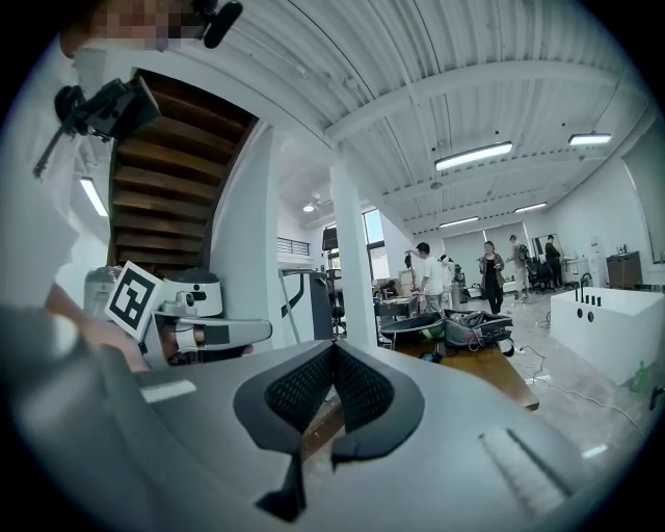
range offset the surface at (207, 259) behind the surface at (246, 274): 0.92 m
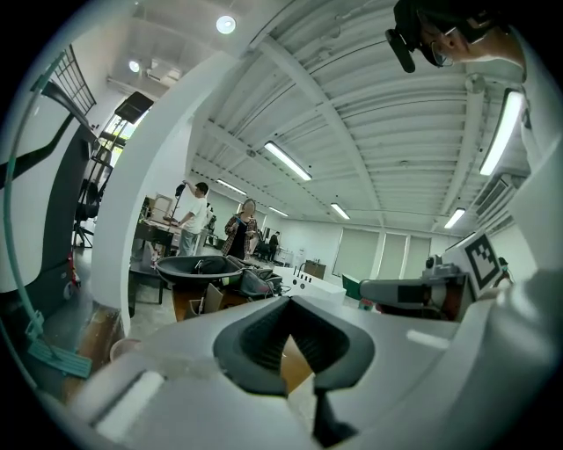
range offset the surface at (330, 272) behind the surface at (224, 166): 1.03 m
